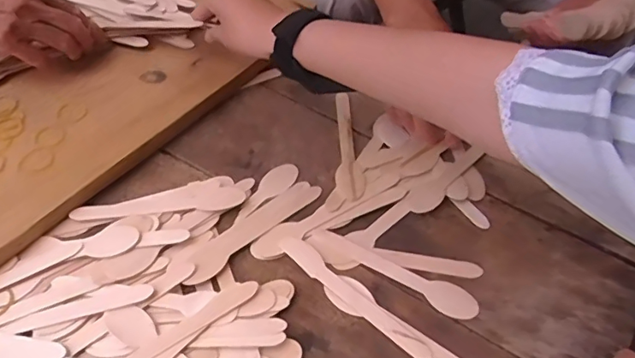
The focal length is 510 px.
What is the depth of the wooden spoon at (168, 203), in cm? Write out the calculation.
Edge pixels: (70, 212), (246, 198)
Actual span across the view ≈ 16.6 cm
Span in pixels = √((246 − 70)² + (212 − 198)²) = 177 px
Distance from the camera = focal length × actual span ÷ span in pixels = 510 × 16.6 ÷ 177 = 47.8 cm
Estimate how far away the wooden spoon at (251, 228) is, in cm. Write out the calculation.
Edge pixels: (183, 284), (313, 186)
Actual span across the view ≈ 14.9 cm
Span in pixels = √((313 − 183)² + (284 − 186)²) = 163 px
Distance from the camera = focal length × actual span ÷ span in pixels = 510 × 14.9 ÷ 163 = 46.6 cm
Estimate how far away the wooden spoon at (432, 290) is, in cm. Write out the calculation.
Edge pixels: (314, 230), (478, 313)
Actual span across the view ≈ 16.1 cm
Span in pixels = √((478 − 314)² + (313 − 230)²) = 184 px
Distance from the camera = focal length × actual span ÷ span in pixels = 510 × 16.1 ÷ 184 = 44.6 cm
